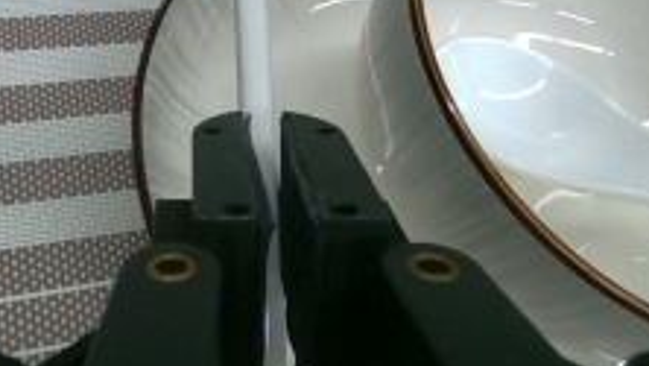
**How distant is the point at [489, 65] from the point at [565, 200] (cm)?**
Around 3.9cm.

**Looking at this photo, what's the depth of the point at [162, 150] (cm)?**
Around 14.5cm.

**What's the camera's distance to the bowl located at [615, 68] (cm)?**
Around 18.0cm.

